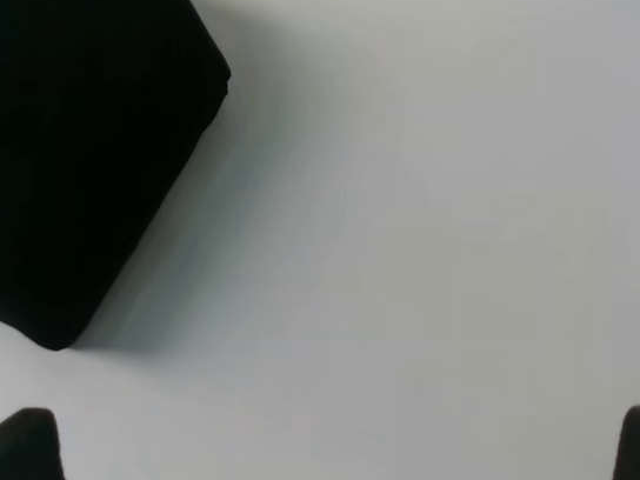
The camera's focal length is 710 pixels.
### Point 492,48 — depth?
35.1 cm.

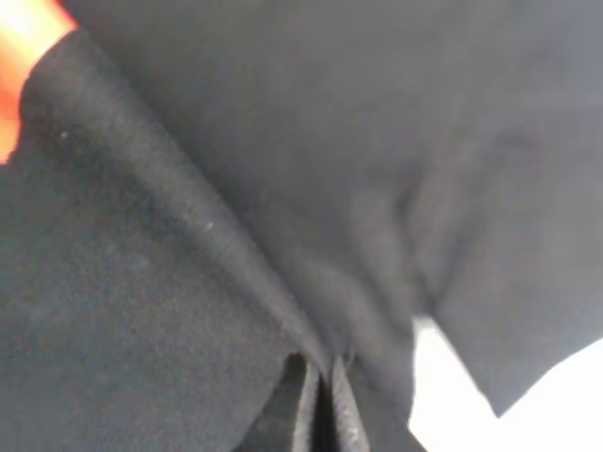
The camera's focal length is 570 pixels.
### Point 453,238 — depth?
19.7 cm.

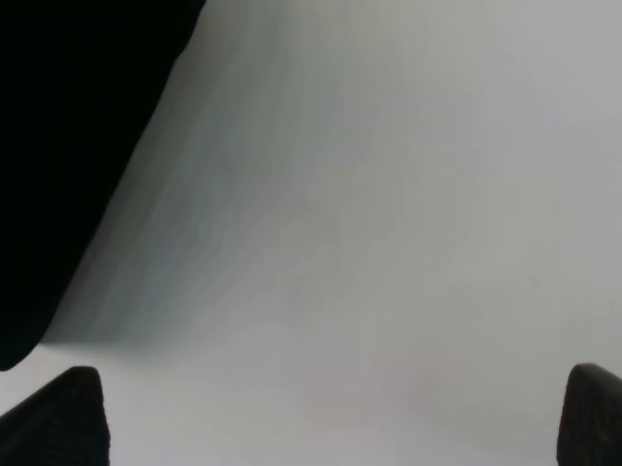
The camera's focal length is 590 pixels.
### Point 585,239 — depth?
22.6 cm.

